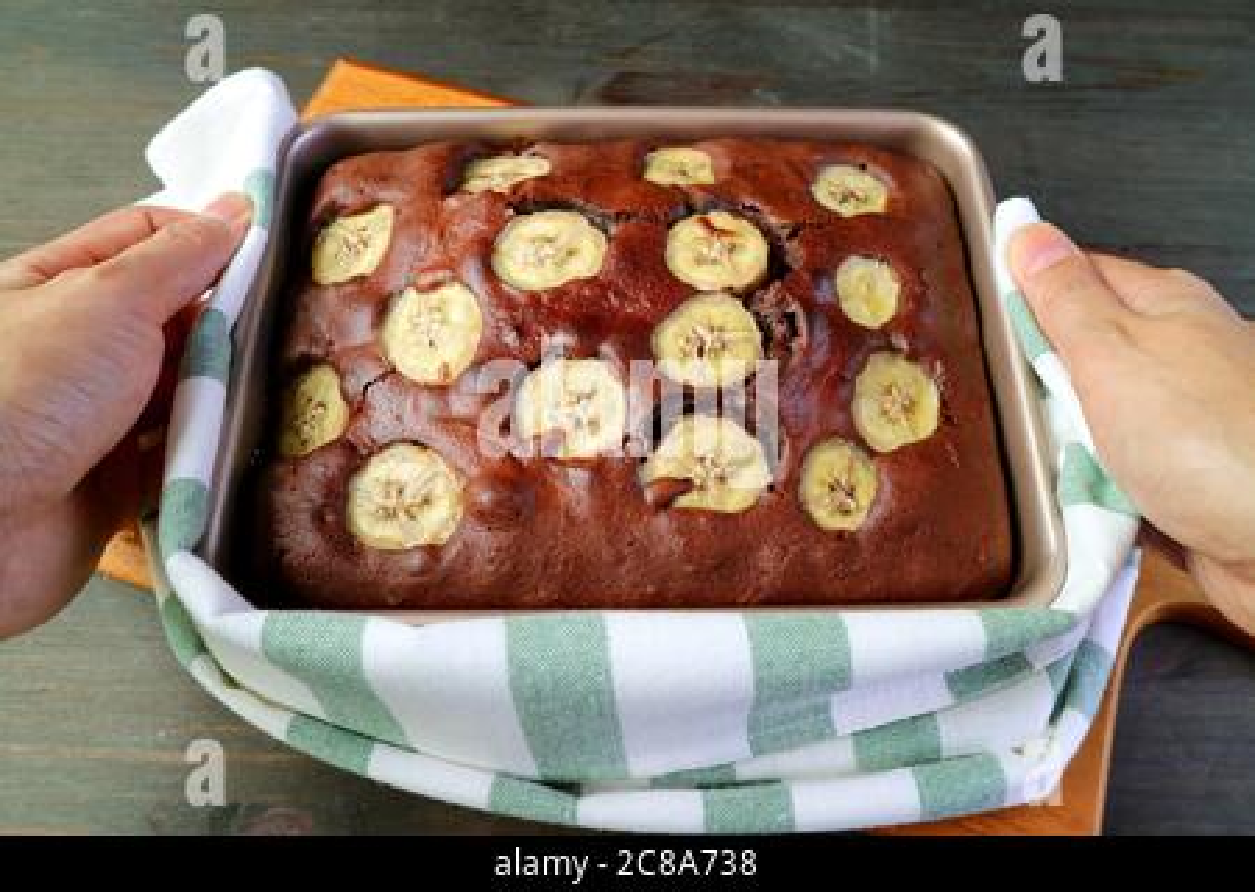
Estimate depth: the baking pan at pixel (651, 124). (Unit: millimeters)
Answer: 573 millimeters
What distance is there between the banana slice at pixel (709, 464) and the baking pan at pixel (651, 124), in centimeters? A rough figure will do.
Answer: 14 centimeters
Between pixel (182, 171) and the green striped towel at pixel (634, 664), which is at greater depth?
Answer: pixel (182, 171)
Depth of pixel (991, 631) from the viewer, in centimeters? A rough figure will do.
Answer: 47 centimeters
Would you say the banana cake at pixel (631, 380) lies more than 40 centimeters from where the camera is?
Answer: yes
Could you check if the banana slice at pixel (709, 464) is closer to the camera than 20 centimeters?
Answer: no
